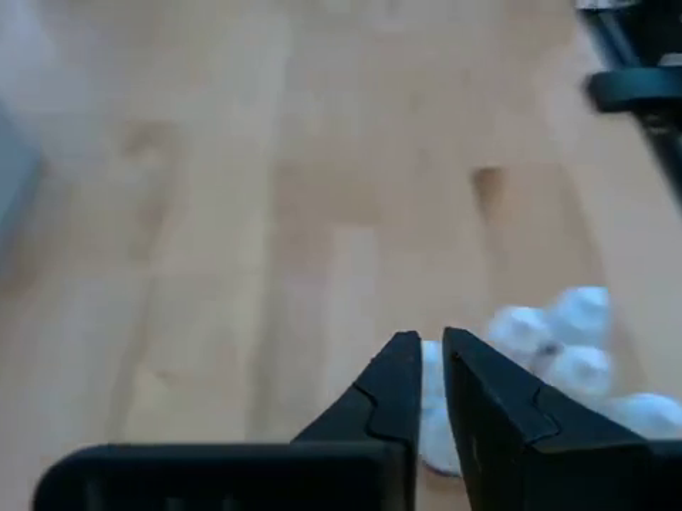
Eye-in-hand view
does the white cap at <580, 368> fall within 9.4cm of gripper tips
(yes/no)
Yes
